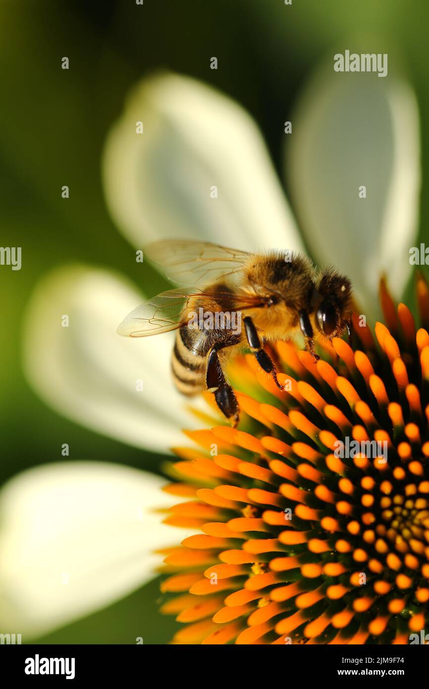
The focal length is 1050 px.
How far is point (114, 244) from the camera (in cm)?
7.1
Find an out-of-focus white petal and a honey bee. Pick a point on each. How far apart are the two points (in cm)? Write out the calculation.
Out-of-focus white petal: pixel (348, 162), depth ≈ 6.8 cm
Honey bee: pixel (231, 298), depth ≈ 5.5 cm
Gap across the image ≈ 1.2 cm
Depth gap = 6.8 - 5.5 = 1.3 cm
Total distance = √(gap across the image² + depth gap²) = √(1.2² + 1.3²) = 1.8 cm
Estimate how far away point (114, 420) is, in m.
0.07
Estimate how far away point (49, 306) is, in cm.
6.9
